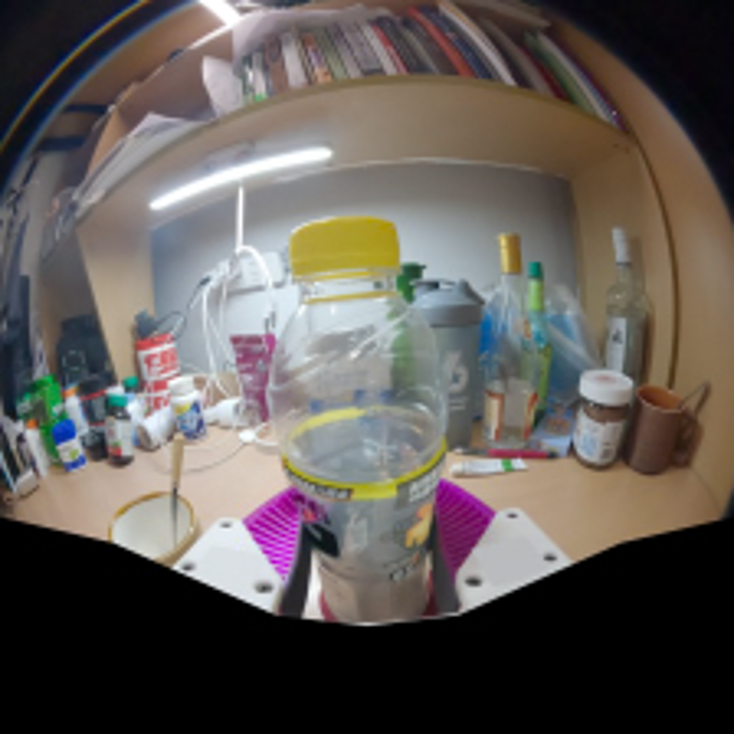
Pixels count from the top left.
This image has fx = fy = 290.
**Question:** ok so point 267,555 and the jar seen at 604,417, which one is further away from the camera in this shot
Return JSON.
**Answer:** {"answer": "jar seen at 604,417"}

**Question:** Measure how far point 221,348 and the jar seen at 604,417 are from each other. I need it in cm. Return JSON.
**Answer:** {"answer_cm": 81.3}

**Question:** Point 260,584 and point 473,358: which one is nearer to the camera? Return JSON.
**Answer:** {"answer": "point 260,584"}

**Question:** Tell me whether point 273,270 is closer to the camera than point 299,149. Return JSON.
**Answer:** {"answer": false}

